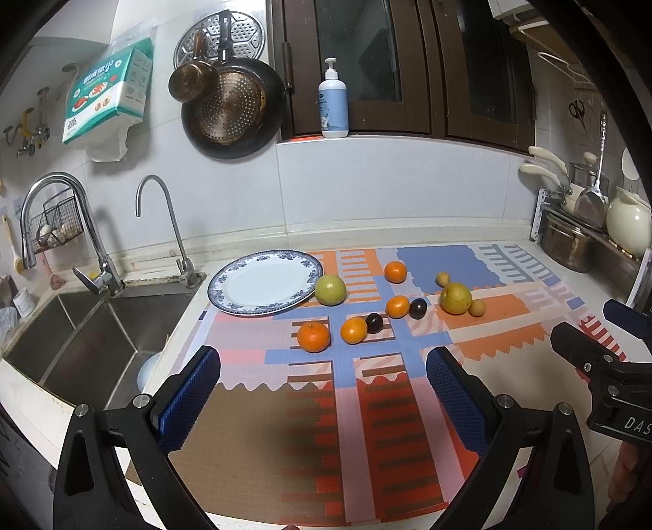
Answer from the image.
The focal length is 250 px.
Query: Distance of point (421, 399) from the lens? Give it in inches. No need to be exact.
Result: 9 inches
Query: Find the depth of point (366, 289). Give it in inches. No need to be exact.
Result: 17 inches
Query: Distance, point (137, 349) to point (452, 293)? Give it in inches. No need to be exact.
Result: 32 inches
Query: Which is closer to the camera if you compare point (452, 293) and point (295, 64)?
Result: point (452, 293)
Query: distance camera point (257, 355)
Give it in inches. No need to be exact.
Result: 12 inches
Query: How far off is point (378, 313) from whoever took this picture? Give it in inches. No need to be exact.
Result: 14 inches
